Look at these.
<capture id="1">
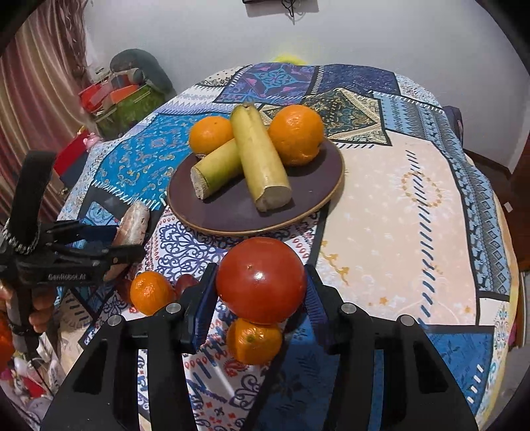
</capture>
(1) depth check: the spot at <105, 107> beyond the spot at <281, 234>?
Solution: yes
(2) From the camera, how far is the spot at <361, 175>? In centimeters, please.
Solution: about 19.9 cm
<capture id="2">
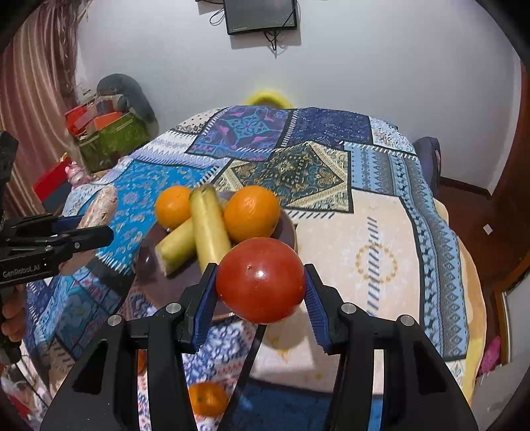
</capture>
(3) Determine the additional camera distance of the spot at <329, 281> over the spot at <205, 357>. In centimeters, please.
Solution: about 4.5 cm
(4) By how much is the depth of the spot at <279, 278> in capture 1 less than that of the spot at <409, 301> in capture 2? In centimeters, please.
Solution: 7.1 cm
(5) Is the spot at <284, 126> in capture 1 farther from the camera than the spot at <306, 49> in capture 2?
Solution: no
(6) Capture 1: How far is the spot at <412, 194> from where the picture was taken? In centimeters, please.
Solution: about 17.0 cm
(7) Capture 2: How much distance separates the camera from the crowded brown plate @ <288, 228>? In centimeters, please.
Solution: about 23.1 cm
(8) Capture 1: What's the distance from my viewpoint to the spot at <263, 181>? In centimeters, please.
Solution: about 15.8 cm
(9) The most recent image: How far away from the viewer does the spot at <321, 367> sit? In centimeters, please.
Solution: about 13.9 cm
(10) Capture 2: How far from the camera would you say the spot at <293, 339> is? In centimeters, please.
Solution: about 16.1 cm
